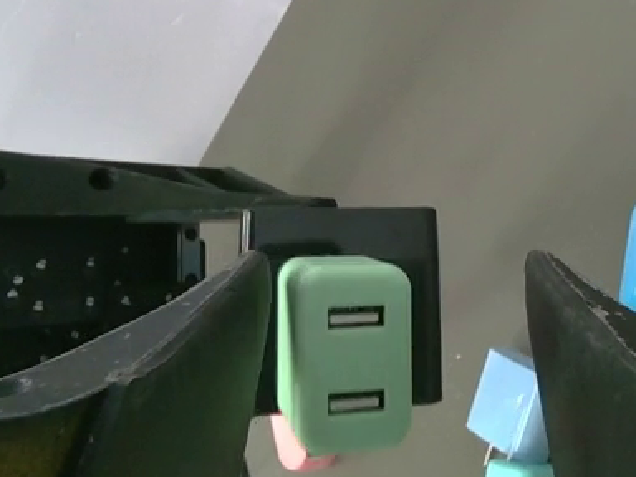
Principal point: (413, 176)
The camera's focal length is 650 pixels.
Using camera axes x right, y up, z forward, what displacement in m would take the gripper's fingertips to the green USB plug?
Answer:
(-0.011, -0.028, -0.008)
